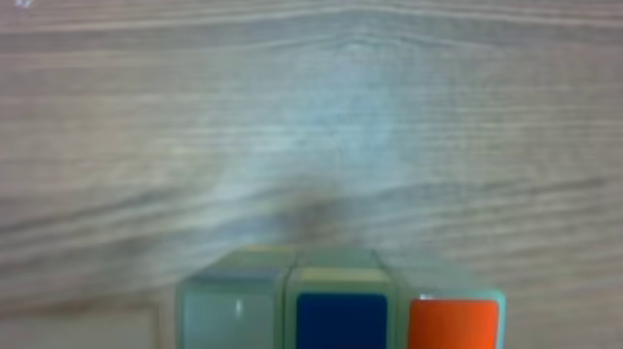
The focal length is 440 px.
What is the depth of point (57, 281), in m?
0.26
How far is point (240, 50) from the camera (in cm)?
25.7
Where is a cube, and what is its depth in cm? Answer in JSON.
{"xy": [338, 296], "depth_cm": 7.1}
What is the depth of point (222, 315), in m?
0.07
